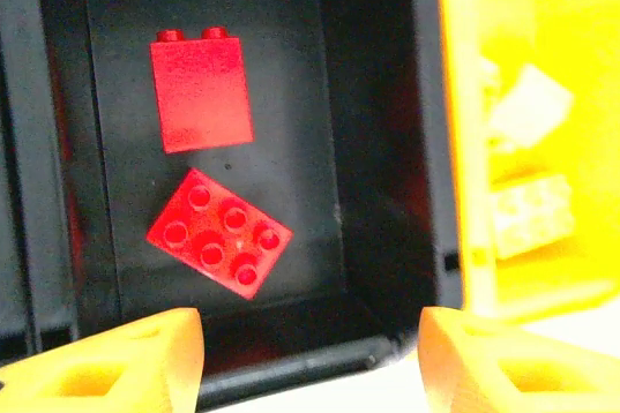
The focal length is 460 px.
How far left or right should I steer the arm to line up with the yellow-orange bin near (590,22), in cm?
right by 13.5
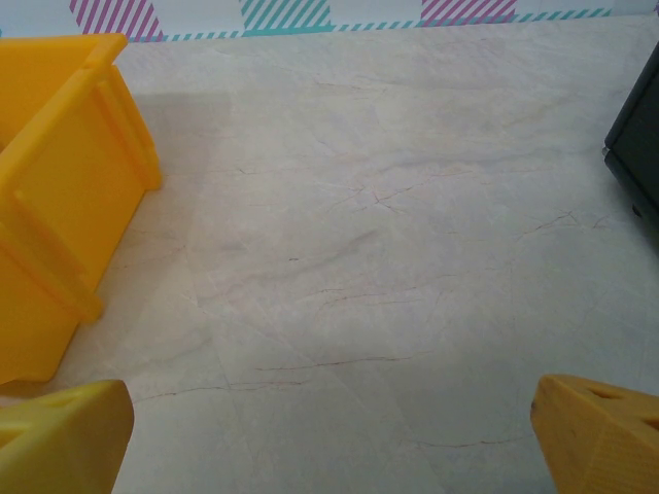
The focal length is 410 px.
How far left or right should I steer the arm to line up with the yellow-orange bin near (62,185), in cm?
left by 11.1
